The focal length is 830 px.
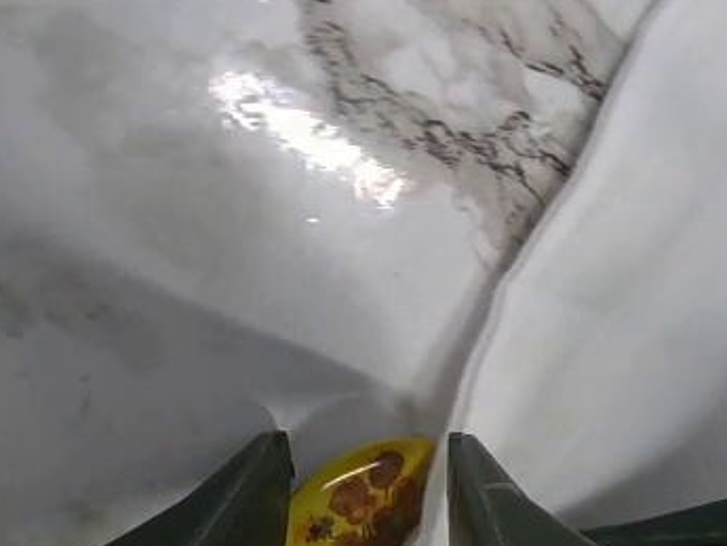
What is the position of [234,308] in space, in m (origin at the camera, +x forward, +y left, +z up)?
(0.139, 0.021, -0.006)

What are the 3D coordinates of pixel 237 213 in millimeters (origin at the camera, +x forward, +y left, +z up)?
(134, 20, 9)

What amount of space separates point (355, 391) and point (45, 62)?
0.250 feet

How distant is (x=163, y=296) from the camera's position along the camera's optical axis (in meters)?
0.133

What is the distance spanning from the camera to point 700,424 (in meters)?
0.208

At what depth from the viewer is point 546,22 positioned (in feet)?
0.493

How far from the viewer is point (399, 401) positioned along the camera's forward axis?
16.1 centimetres

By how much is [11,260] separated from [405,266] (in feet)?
0.217

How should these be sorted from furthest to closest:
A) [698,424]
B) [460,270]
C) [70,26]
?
[698,424] → [460,270] → [70,26]

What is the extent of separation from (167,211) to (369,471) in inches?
2.49

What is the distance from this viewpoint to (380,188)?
0.145 metres

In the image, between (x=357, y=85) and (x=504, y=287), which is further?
(x=504, y=287)

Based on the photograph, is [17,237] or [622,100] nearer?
[17,237]

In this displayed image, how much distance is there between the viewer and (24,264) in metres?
0.122

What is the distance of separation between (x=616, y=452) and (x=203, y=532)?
12.9 centimetres

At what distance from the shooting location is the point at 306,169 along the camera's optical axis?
13.8cm

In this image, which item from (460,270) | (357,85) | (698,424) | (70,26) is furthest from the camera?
(698,424)

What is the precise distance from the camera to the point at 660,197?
6.90 inches

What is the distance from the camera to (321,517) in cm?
15.5

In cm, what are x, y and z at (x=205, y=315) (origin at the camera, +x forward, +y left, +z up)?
(13.7, 2.6, -0.7)

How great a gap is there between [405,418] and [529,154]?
0.056 metres

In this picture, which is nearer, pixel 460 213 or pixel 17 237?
pixel 17 237
